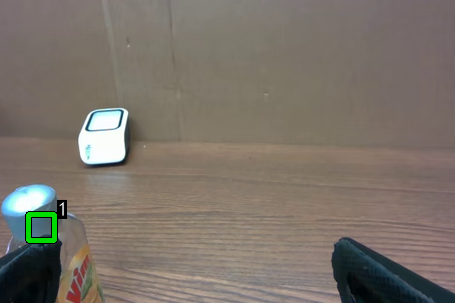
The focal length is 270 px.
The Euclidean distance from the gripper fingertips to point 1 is 130mm.
